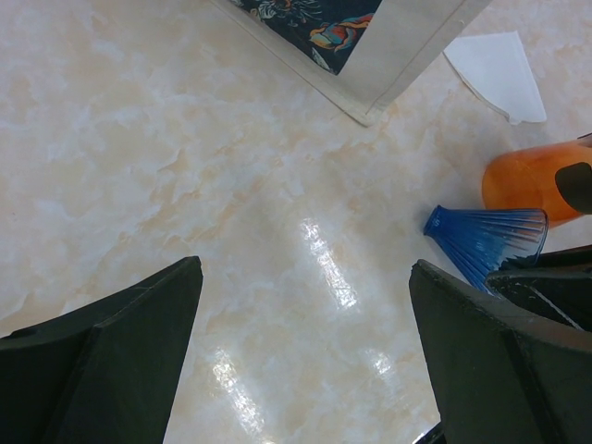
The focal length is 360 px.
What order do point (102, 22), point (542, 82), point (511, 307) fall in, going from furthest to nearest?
point (542, 82) → point (102, 22) → point (511, 307)

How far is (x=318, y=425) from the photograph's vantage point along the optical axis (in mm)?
289

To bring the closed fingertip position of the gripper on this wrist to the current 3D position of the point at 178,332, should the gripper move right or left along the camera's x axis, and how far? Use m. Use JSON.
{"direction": "left", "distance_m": 0.043}

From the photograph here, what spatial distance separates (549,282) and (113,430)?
269 millimetres

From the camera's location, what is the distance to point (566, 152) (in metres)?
0.311

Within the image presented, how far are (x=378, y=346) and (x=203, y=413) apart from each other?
0.502ft

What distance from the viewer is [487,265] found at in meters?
0.303

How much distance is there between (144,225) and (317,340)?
0.167m

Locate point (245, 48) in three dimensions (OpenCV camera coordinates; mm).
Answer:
(-50, -157, 325)

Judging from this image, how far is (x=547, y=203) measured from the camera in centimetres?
32.6

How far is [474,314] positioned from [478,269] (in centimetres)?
24.4

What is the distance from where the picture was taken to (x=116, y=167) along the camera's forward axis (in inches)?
10.93

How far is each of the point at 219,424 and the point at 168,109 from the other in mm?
251

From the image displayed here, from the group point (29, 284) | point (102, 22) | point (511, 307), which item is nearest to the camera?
point (511, 307)

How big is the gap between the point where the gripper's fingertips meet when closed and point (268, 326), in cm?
15.8

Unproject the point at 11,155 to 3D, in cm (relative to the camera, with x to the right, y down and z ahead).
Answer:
(-20.9, -4.8, 25.9)

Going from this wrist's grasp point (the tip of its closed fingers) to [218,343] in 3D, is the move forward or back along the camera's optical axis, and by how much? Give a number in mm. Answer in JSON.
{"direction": "forward", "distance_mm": 129}

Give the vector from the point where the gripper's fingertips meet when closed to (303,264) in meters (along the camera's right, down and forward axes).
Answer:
(0.002, 0.016, 0.159)

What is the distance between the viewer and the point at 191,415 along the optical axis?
0.264m

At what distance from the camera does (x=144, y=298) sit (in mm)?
100

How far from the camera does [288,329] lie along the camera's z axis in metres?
0.295

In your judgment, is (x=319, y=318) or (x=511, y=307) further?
(x=319, y=318)

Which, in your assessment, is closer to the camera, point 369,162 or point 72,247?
point 72,247

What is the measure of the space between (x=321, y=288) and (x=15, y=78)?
0.287 meters

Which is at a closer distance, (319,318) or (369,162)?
(319,318)

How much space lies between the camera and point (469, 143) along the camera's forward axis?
38.2 cm

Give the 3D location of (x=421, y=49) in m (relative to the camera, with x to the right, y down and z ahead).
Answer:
(0.089, -0.127, 0.263)
